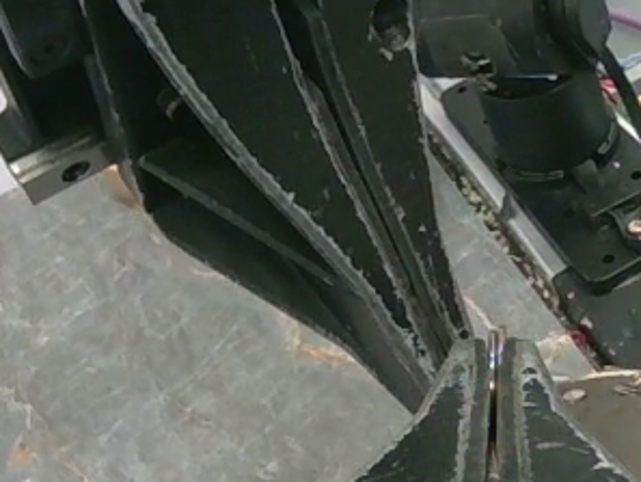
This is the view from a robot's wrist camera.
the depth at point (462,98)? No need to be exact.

22 inches

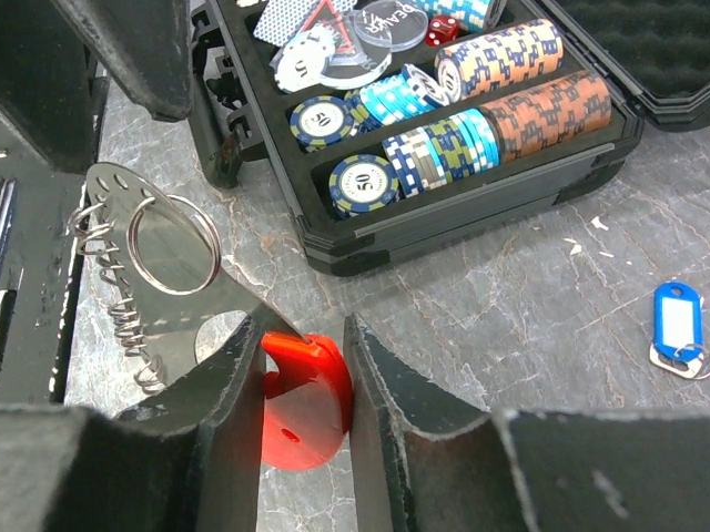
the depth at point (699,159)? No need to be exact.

13 inches

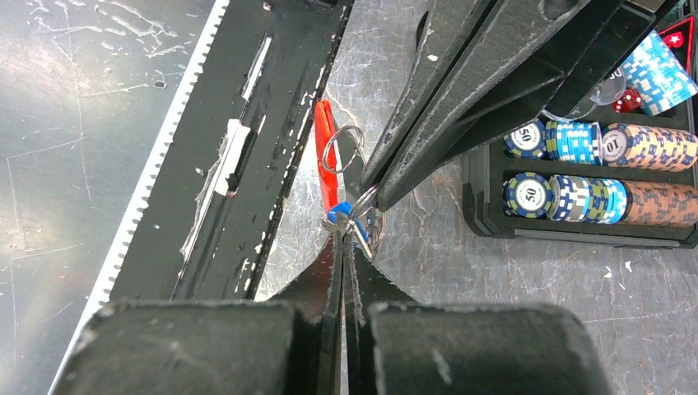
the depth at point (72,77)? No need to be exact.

13 inches

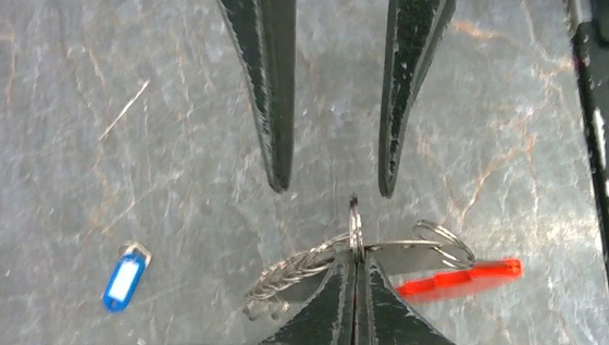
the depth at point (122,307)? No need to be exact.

15 inches

